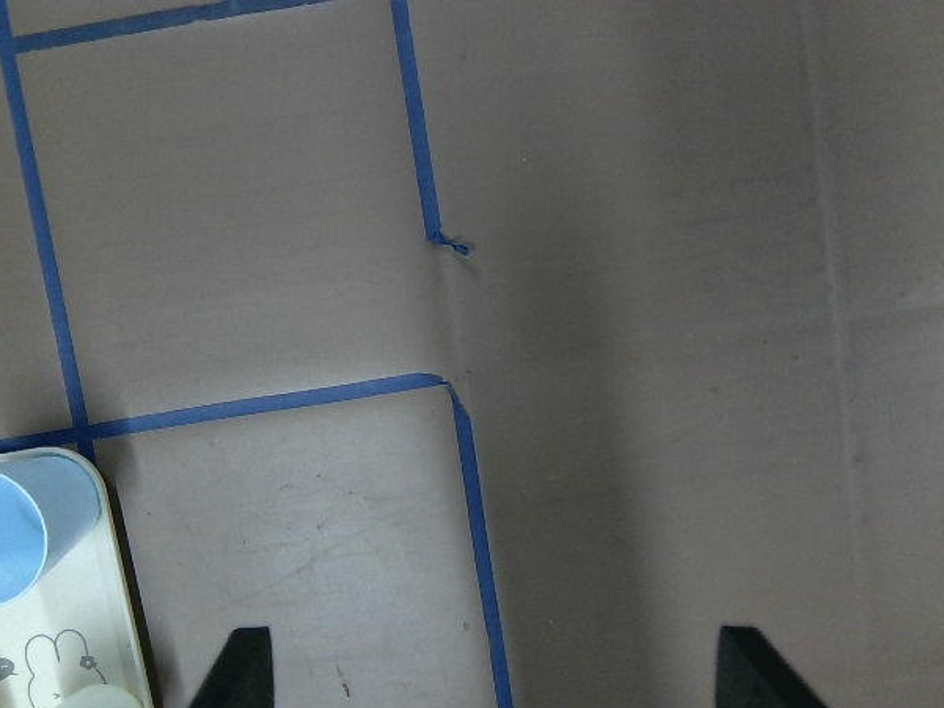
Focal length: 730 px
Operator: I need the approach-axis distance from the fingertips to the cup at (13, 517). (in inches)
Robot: 11.5 in
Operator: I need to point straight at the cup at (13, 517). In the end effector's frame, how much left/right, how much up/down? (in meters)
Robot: Left 0.287 m and down 0.063 m
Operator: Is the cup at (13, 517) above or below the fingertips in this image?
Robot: Above
